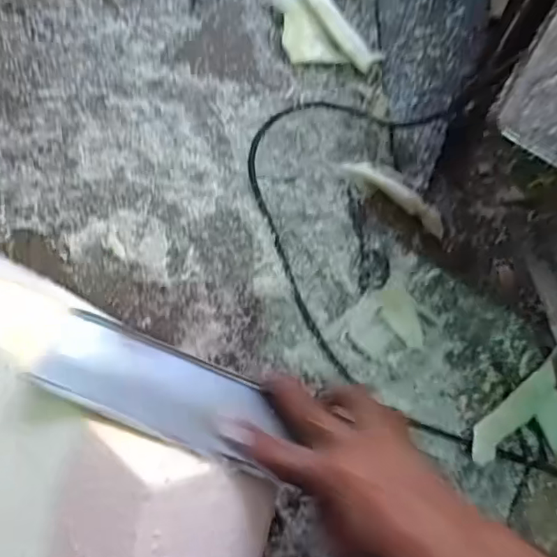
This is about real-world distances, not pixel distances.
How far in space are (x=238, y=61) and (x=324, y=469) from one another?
1.247 ft

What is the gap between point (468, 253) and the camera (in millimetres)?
528

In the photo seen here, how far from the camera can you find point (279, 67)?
0.526m

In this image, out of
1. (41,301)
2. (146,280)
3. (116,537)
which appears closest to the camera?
(116,537)

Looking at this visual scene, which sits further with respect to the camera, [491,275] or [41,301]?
[491,275]

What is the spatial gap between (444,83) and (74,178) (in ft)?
1.193

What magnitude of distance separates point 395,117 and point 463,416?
28.0cm

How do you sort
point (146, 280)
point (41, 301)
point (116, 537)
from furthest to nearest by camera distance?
point (146, 280)
point (41, 301)
point (116, 537)

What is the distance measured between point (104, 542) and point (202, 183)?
0.307m

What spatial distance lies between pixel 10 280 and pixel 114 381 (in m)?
0.132

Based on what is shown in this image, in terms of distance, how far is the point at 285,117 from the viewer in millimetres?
519

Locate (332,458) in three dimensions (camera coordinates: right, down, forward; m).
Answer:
(0.032, 0.108, 0.340)

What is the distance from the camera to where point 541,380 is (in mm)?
517

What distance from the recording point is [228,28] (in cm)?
52.8

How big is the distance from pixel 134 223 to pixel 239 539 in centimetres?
27.9

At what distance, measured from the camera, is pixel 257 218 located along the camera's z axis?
505 millimetres

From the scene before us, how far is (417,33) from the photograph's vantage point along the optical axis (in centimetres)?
54.1

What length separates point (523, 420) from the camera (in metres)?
0.504

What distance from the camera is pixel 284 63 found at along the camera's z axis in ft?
1.729

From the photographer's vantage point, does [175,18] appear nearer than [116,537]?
No

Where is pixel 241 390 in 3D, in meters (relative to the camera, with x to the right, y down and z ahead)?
(-0.027, 0.081, 0.399)

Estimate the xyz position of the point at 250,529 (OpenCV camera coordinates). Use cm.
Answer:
(-2.0, 16.9, 37.7)

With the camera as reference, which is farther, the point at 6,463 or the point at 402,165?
the point at 402,165
